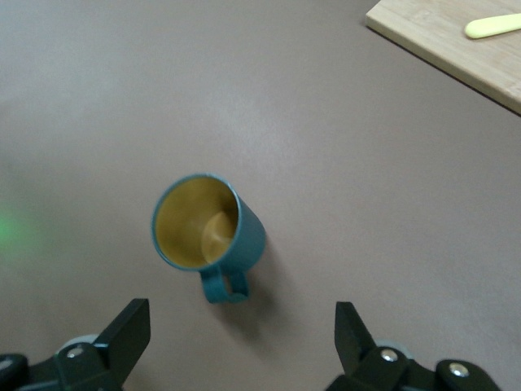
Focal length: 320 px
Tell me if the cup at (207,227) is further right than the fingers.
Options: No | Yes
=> No
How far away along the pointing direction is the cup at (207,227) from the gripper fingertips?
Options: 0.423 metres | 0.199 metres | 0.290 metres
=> 0.199 metres
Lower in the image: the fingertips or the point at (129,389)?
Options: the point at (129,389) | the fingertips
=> the point at (129,389)
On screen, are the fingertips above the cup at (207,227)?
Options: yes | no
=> no
